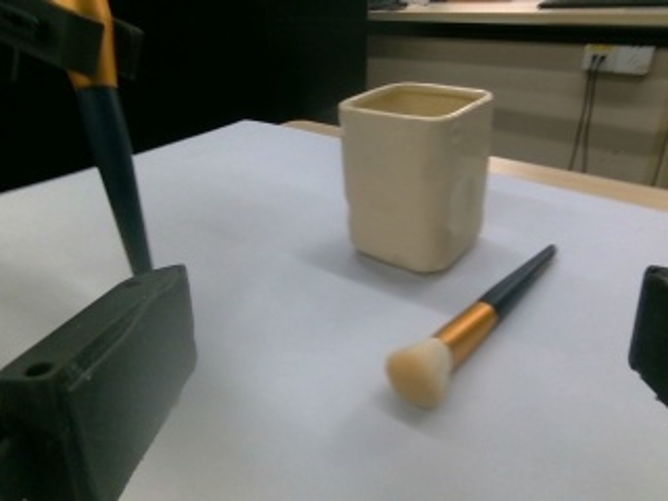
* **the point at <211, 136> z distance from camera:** 24.7 inches
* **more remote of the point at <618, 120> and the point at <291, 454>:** The point at <618, 120>
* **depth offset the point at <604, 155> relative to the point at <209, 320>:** 41.4 inches
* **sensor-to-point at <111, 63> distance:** 8.3 inches
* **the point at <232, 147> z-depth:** 22.8 inches
